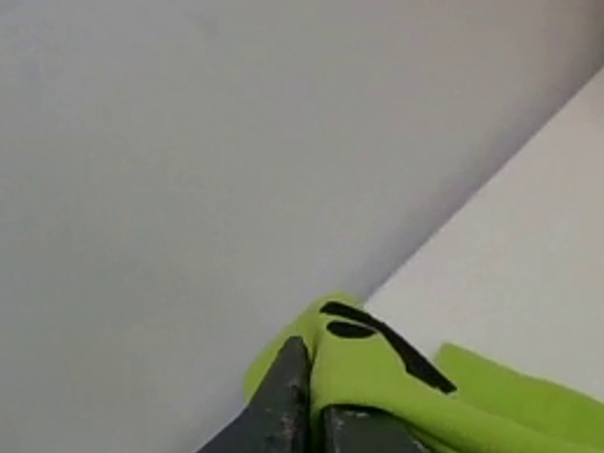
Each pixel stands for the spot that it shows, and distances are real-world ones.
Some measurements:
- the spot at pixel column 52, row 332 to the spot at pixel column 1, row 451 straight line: 5.4 cm.
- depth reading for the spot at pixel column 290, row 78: 38.1 cm.
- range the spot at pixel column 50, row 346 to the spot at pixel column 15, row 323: 2.0 cm.
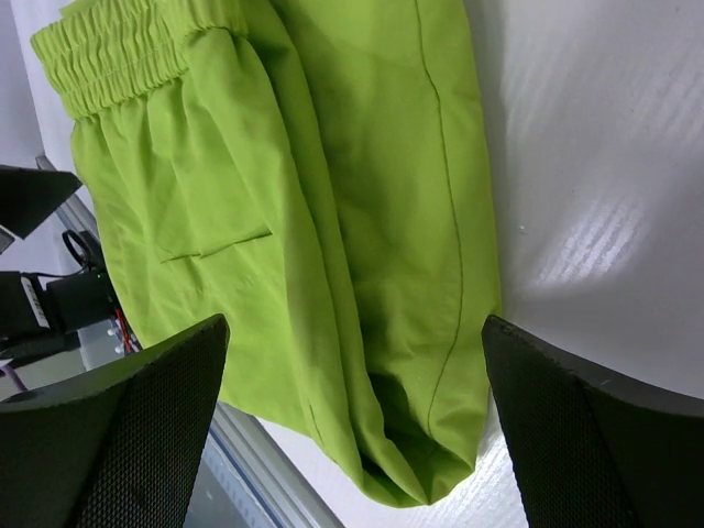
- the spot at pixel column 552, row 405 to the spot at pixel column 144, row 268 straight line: 28.3 cm.
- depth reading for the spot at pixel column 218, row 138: 19.6 cm.
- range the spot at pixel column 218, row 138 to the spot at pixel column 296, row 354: 10.5 cm.
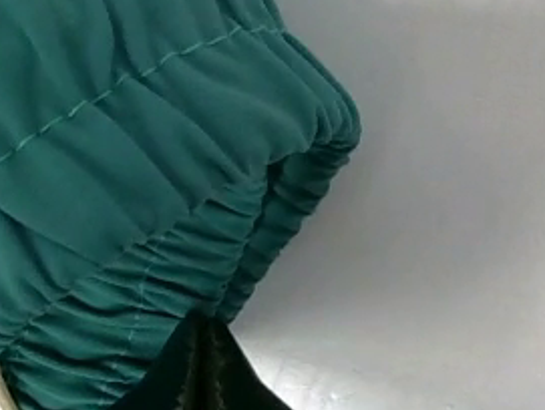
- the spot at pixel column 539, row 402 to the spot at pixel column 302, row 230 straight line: 5.8 cm.
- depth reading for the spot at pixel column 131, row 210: 12.8 cm.
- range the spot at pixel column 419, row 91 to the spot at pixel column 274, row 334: 6.0 cm.
